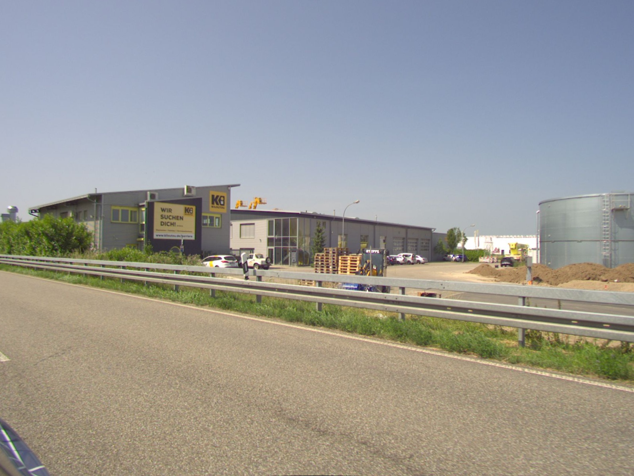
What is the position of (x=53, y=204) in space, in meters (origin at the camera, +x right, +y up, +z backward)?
(-24.47, 3.06, -36.78)

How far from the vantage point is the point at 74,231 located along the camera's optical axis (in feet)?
79.3

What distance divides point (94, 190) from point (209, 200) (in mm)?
10140

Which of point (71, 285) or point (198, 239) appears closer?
point (71, 285)

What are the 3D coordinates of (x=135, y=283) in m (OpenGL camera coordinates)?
(-7.03, -1.68, -15.31)

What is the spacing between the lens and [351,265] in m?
19.3

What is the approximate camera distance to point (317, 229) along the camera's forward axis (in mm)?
47987

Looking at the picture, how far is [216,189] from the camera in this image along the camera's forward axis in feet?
130

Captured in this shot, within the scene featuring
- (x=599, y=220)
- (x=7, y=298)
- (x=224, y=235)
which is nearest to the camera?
(x=7, y=298)

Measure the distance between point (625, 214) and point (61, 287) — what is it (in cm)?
3670

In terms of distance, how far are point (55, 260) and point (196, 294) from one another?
44.1 ft

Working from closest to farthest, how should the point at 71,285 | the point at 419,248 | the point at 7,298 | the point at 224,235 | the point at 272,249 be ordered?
the point at 7,298
the point at 71,285
the point at 224,235
the point at 272,249
the point at 419,248

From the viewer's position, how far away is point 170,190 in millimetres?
35998

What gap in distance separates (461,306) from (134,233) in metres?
29.0

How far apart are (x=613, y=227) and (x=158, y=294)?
3360 centimetres

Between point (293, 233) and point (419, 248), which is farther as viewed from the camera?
point (419, 248)

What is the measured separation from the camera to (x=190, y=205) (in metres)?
36.3

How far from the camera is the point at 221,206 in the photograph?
131ft

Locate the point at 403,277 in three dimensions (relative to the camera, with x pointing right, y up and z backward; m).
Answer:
(1.53, -0.67, -6.97)

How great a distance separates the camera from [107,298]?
11300 mm

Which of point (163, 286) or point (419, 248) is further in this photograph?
point (419, 248)

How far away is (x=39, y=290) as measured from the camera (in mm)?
13489

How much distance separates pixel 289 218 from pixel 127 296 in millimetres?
38043
